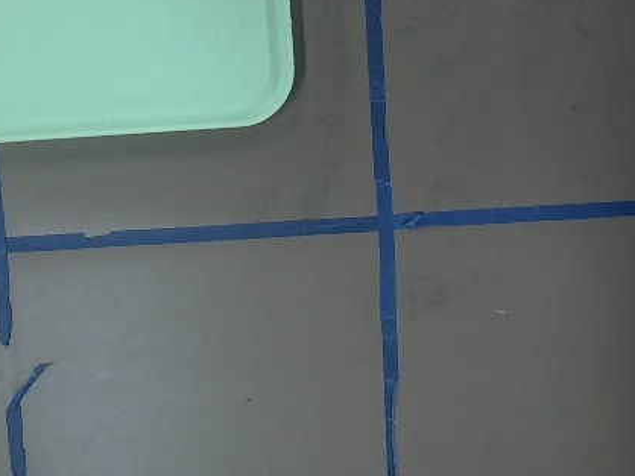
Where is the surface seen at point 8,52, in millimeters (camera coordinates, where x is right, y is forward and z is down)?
(-188, 434, -113)

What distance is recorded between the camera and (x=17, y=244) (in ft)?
1.458

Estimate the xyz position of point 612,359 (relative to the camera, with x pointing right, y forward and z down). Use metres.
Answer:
(0.194, 0.460, 0.080)

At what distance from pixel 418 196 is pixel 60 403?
0.266 meters

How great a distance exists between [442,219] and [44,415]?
0.936 feet

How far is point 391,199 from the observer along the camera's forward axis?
44.9 centimetres

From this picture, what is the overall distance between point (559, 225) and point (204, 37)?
253mm

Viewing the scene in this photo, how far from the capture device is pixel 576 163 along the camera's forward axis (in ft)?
1.478

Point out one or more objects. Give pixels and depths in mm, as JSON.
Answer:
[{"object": "mint-green tray", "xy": [47, 19], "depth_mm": 434}]

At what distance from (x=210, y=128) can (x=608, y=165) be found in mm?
253

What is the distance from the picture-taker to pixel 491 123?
447 millimetres

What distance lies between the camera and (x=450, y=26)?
44.2cm

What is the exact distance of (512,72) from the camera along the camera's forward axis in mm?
445

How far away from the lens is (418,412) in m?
0.459

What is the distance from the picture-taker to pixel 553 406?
461 mm
